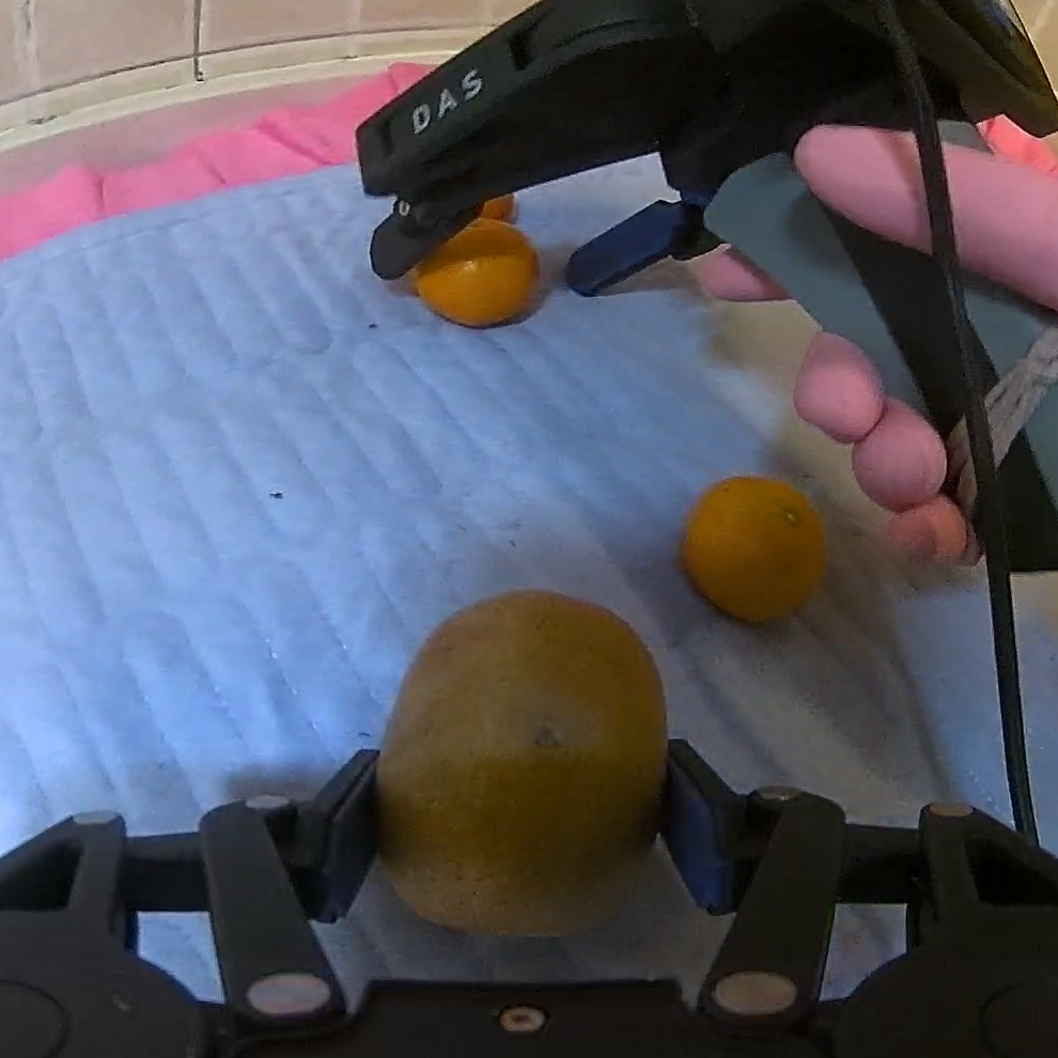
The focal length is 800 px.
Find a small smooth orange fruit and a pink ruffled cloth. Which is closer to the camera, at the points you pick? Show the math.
Small smooth orange fruit: at (751, 534), depth ≈ 19.6 cm
Pink ruffled cloth: at (289, 139), depth ≈ 29.1 cm
Comparison: 19.6 < 29.1
Closer to the camera: small smooth orange fruit
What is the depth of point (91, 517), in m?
0.183
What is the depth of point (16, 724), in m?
0.151
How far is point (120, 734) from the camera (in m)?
0.157
